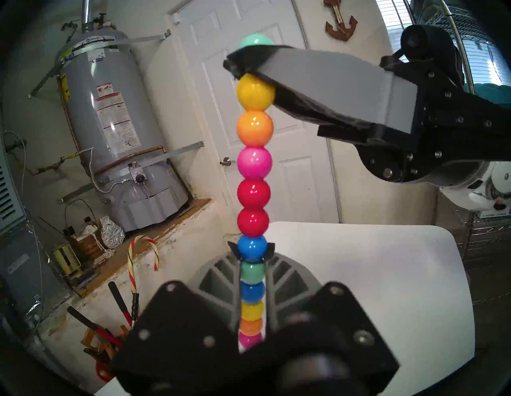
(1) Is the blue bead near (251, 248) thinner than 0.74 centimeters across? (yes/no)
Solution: No.
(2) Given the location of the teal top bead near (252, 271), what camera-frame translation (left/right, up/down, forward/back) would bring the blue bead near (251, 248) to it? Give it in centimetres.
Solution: Right by 0.1 centimeters, down by 1.5 centimeters, forward by 0.2 centimeters.
